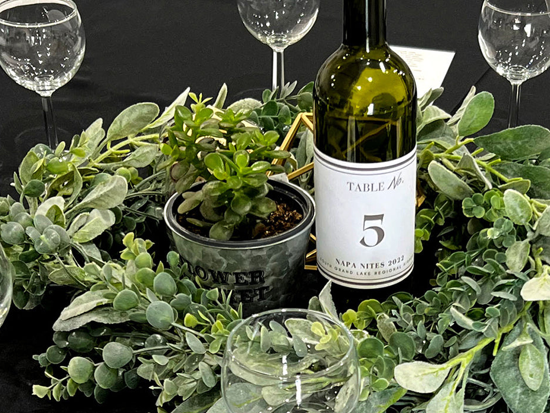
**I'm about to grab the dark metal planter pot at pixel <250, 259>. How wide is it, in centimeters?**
Approximately 8.9 cm.

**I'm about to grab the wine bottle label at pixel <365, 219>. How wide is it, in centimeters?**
Approximately 8.0 cm.

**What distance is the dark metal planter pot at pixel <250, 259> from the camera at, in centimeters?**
Approximately 101.0 cm.

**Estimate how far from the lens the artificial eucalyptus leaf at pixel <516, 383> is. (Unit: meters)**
Approximately 0.958 m.

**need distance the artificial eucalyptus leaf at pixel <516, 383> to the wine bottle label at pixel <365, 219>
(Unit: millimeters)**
Approximately 142 mm.

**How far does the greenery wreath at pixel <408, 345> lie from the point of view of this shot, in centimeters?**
Approximately 95.5 cm.

